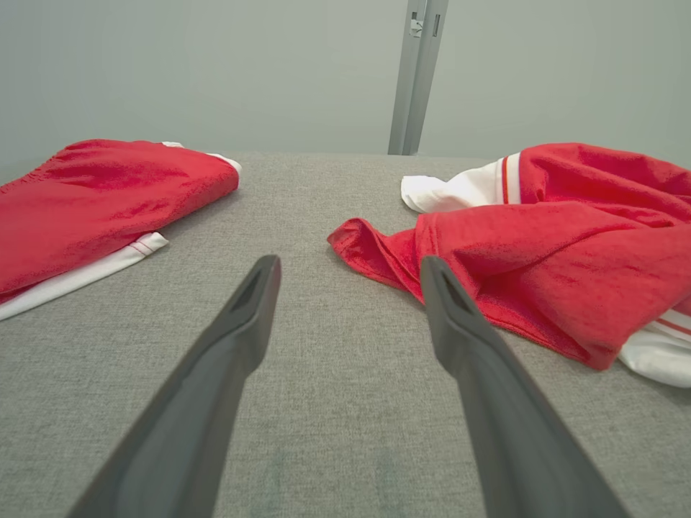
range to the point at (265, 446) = 154 millimeters
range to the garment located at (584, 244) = 188 millimeters
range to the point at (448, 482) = 150 millimeters
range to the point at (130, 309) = 200 millimeters
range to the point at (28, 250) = 195 millimeters
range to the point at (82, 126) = 609 millimeters
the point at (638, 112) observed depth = 723 millimeters
